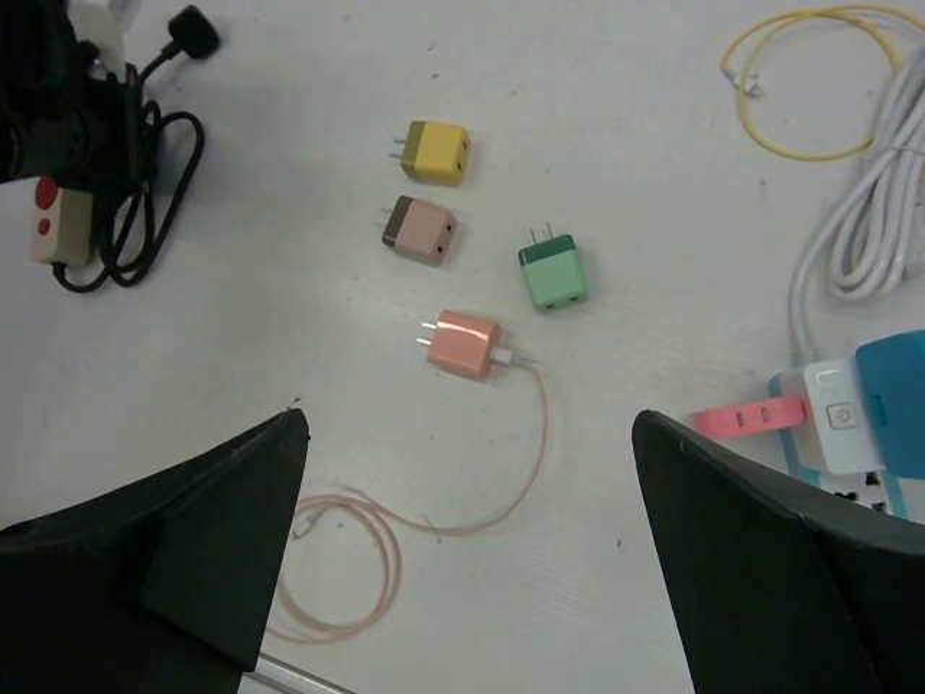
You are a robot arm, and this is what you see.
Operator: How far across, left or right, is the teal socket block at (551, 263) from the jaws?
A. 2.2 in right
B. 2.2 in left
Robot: A
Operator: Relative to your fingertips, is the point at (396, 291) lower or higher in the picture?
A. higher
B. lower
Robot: A
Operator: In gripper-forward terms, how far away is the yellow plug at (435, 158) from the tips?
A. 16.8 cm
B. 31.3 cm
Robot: B
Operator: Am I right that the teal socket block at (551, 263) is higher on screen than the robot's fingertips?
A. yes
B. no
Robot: A
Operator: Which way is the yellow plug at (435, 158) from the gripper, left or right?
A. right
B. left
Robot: B
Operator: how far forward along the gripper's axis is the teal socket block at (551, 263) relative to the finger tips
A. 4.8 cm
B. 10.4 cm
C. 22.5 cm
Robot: C
